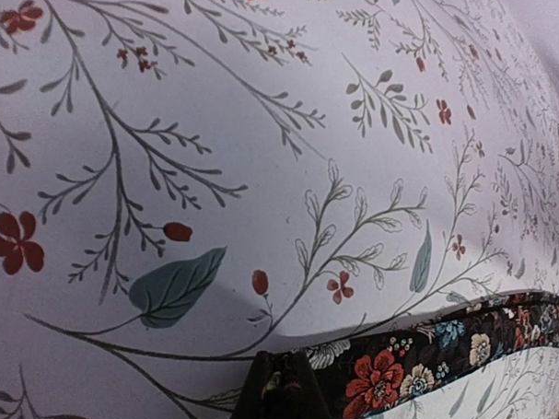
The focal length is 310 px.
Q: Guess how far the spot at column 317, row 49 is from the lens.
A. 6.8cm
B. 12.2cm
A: B. 12.2cm
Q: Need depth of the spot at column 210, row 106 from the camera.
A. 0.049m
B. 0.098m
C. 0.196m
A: B. 0.098m
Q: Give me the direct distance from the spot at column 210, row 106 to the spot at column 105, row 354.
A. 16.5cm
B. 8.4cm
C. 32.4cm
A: B. 8.4cm
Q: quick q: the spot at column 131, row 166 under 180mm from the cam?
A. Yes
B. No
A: A. Yes
